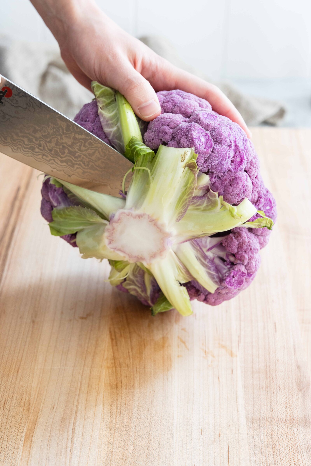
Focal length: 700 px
How far does the leafy stalk seen at 97,199 lie from the point of view of this shot, in centimeters? Just the number.
45.0

Need the farther of the point at 57,209 and the point at 270,155 from the camera.
point at 270,155

Measure how far the leafy stalk seen at 97,199 and the point at 175,253 are from each other. Use centimeters. Just the number.
6.2

I want to know how far the point at 175,253 is from the camera. Use centimeters. Just the number.
45.6

Estimate depth: the point at 41,362. Use centimeters. Just the number.
46.8

